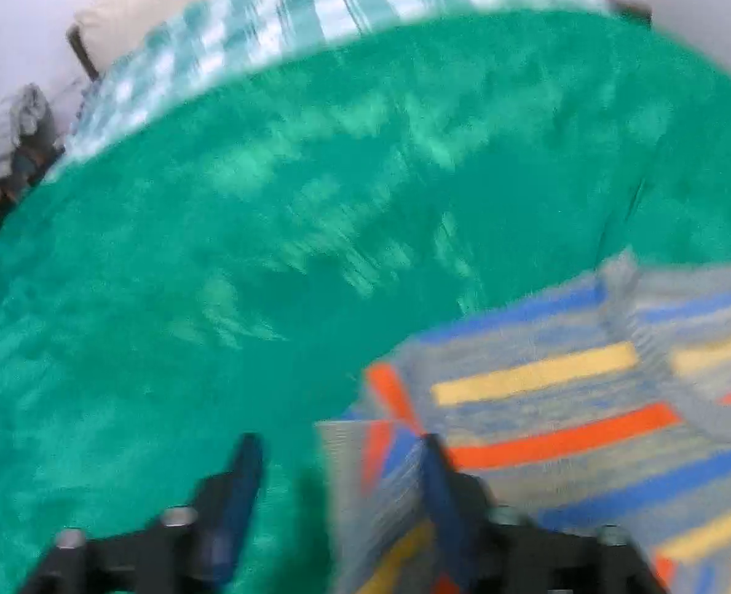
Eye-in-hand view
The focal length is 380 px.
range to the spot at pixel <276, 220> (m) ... 0.253
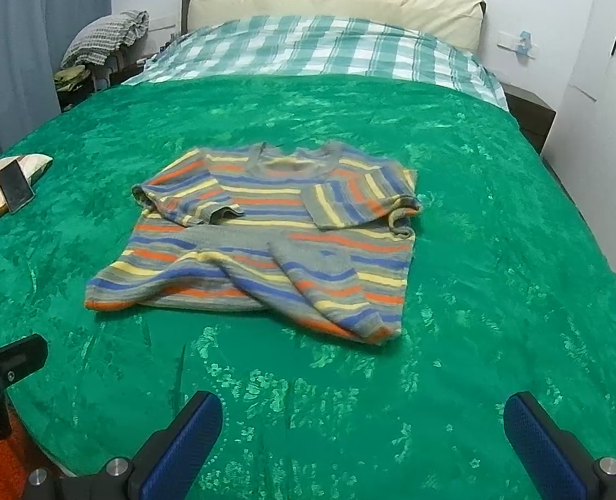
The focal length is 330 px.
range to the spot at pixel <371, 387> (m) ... 0.287
